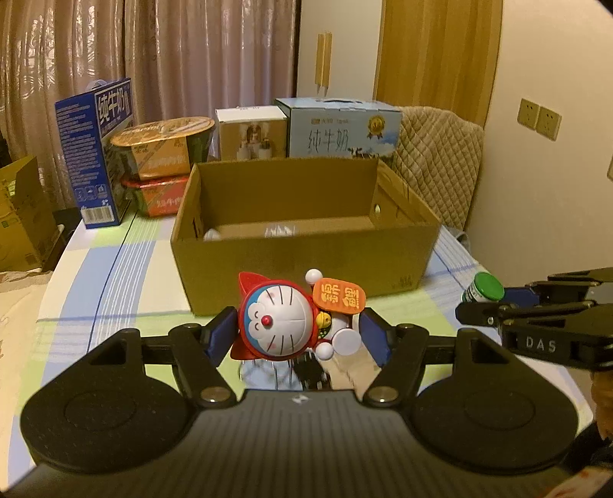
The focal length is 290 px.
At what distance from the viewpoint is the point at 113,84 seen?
0.41 meters

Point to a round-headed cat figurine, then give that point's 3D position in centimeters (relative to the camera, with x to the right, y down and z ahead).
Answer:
(278, 326), at (-1.0, 4.0, 13.2)

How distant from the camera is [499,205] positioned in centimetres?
83.6

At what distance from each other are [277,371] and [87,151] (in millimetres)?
484

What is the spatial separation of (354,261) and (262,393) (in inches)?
11.53

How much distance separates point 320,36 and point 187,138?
2.655 feet

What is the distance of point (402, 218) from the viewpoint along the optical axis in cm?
43.8

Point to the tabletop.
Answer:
(96, 268)

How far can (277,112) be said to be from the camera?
52.8 cm

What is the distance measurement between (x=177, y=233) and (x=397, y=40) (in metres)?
0.73

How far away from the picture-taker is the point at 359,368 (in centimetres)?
30.1

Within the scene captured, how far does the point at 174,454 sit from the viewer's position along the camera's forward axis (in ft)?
0.13

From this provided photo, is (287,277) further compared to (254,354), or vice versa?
(287,277)

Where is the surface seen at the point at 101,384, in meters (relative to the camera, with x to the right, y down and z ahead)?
(-0.050, 0.036, 0.053)

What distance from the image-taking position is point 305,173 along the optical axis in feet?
1.59

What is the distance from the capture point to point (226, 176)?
45.9cm

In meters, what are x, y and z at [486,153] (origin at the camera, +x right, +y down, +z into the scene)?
(0.684, -0.329, 0.848)

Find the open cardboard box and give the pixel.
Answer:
(307,264)

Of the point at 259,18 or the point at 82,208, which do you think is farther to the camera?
the point at 259,18

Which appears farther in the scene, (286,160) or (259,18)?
(259,18)
